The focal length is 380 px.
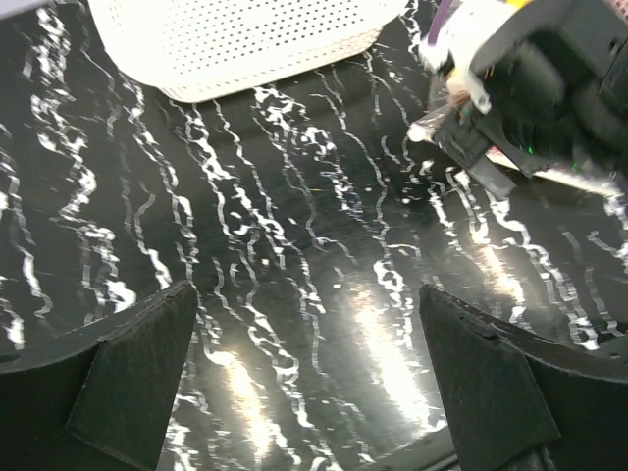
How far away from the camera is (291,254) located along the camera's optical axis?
0.461 meters

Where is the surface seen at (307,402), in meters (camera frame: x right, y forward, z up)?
(-0.009, 0.435, -0.187)

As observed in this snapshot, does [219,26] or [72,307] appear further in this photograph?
[219,26]

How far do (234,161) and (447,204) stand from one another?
0.895 feet

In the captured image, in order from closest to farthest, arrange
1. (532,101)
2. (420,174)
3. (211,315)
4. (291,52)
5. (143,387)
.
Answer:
(143,387)
(532,101)
(291,52)
(211,315)
(420,174)

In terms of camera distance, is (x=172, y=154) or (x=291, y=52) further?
(x=172, y=154)

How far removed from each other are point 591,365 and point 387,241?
39.1 centimetres

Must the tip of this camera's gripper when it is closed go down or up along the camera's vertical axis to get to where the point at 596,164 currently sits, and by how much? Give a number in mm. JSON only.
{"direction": "up", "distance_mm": 67}

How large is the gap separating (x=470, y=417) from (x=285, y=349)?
360 millimetres

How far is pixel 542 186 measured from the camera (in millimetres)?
484

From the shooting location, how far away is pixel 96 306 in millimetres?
446

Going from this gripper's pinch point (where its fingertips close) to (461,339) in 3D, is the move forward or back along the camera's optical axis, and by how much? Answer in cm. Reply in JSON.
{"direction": "back", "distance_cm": 4.2}

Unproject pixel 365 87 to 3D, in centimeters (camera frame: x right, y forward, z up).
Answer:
(6.6, 50.0, 19.8)

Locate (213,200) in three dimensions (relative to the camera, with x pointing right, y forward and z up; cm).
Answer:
(-12.5, 47.0, 4.7)

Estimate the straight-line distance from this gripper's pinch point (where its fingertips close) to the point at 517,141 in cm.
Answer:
25.8

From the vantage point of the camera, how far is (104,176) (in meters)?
0.472

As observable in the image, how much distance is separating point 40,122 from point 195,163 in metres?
0.208

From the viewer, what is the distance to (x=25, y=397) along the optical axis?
0.061m

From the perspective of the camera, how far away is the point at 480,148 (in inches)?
13.97

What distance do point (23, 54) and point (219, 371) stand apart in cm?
48.3

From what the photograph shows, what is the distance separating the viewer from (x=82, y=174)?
1.548ft

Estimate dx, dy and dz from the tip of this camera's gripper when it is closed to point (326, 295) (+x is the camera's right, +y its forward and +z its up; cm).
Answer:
(1.5, 30.6, -4.8)

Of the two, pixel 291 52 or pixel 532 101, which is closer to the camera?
pixel 532 101

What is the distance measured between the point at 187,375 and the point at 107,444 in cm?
38.0

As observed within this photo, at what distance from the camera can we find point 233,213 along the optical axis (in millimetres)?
468

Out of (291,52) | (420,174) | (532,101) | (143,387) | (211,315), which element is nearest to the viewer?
(143,387)

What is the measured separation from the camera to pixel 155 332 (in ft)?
0.359
